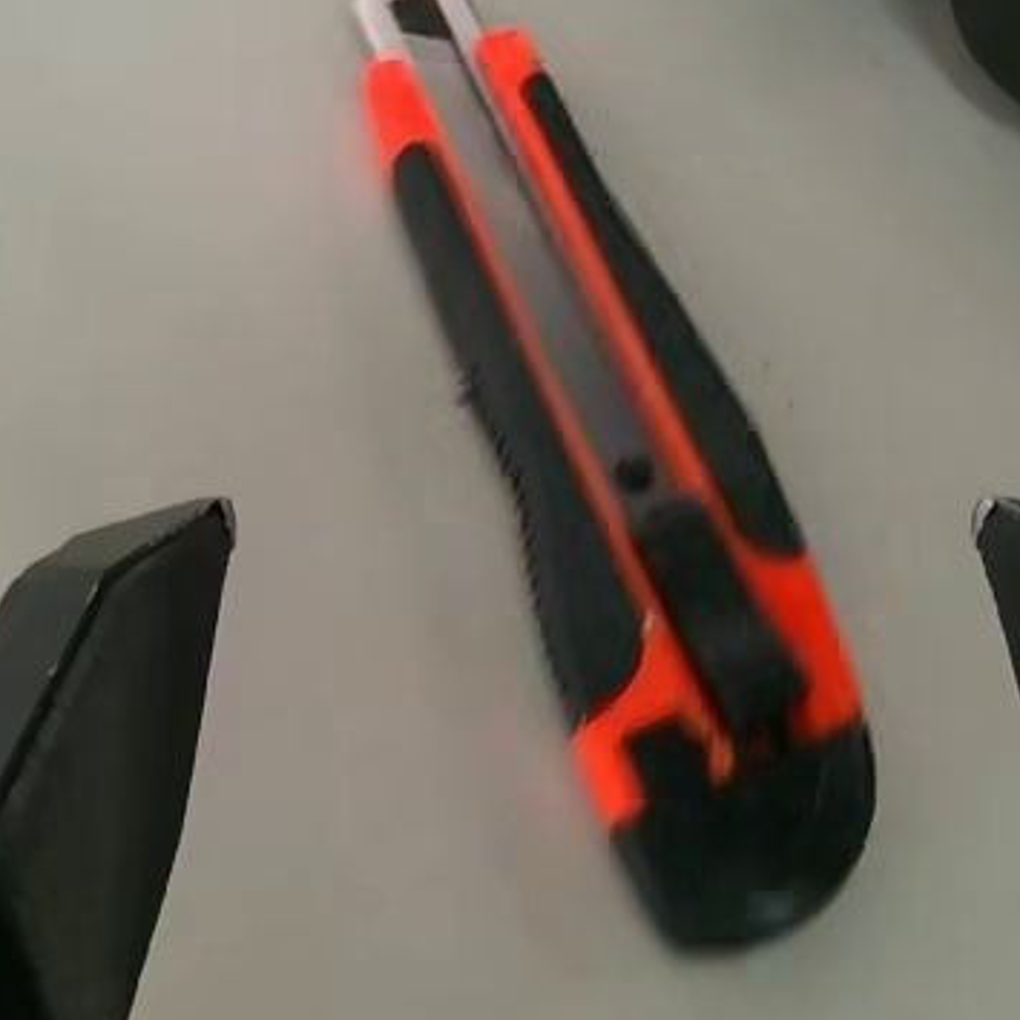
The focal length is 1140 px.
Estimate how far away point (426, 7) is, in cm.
19.3
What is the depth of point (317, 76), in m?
0.190
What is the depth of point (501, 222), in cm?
17.2
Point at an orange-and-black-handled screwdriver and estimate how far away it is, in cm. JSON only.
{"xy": [693, 647], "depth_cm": 14.4}
